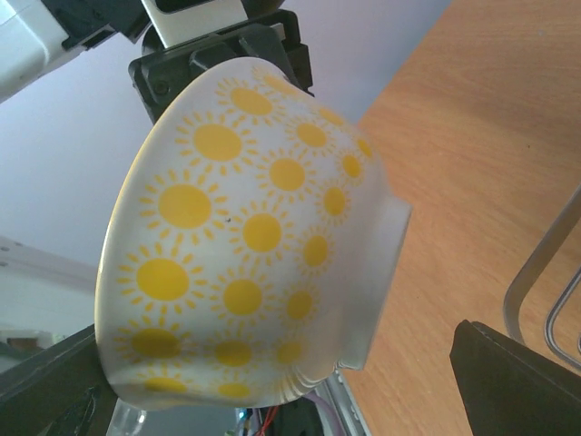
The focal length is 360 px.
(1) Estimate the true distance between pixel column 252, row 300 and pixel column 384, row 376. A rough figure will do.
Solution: About 0.29 m, straight-line.
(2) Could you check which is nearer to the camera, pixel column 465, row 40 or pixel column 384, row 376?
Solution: Pixel column 384, row 376, by the look of it.
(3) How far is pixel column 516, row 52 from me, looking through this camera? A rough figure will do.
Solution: Pixel column 516, row 52 sits about 0.38 m away.
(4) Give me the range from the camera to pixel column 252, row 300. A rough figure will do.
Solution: 0.08 m, roughly.
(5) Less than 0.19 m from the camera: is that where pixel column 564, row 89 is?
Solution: No
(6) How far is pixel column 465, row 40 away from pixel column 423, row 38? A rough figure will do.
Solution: ~0.10 m
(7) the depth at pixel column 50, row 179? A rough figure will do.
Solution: Maybe 0.53 m.
